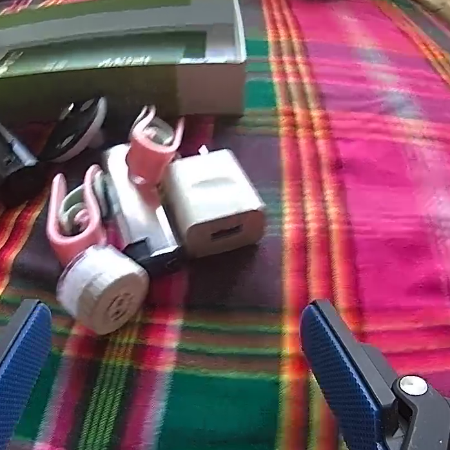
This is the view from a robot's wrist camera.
Input: Is the white charger at pixel column 213, row 201 more than 3 in in width?
Output: No
Input: What is the camera-frame offset (left/right, up/down, forward/back) of the green box at pixel column 166, row 70 relative to the white charger at pixel column 213, row 201? Measure in inches. No need to be exact.
Output: 1 in left; 3 in up; 2 in forward
